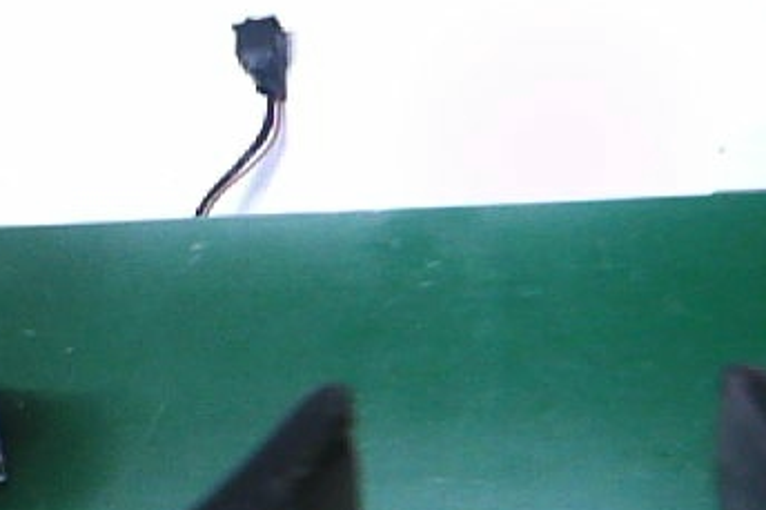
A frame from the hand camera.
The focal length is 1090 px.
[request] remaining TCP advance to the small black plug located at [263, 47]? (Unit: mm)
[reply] 369
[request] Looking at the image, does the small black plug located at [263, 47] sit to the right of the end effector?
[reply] Nope.
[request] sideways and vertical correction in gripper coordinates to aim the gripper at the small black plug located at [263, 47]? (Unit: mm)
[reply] left: 121; down: 51
